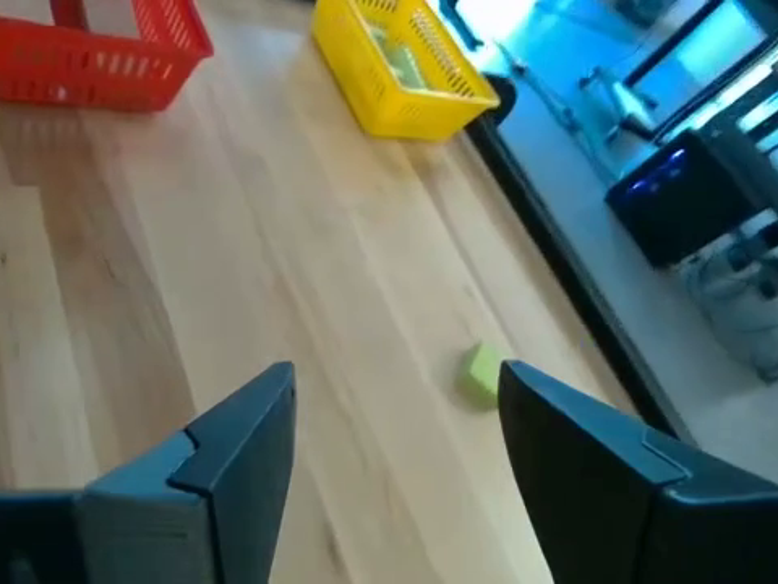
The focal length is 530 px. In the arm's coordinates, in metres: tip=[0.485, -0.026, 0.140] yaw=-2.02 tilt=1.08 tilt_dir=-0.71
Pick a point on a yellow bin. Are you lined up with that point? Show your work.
Yellow bin: at (399, 112)
Spot straight below the gripper: (218, 535)
Gap right in the image ≈ 0.078 m
Gap up in the image ≈ 0.297 m
Image right, in the arm's axes = (cos(yaw), sin(yaw)) = (cos(-2.02), sin(-2.02)) = (-0.434, -0.901)
Image up, in the arm's axes = (-sin(yaw), cos(yaw)) = (0.901, -0.434)
Move = gap right × image right + gap up × image up = 0.078 × (-0.434, -0.901) + 0.297 × (0.901, -0.434) = (0.234, -0.199) m
New position = tip + move = (0.485, -0.026) + (0.234, -0.199) = (0.719, -0.225) m
Length of the move = √(0.234² + (-0.199)²) = 0.307 m
Lined up (within 0.02 m)? 0.307 ≥ 0.02, so no
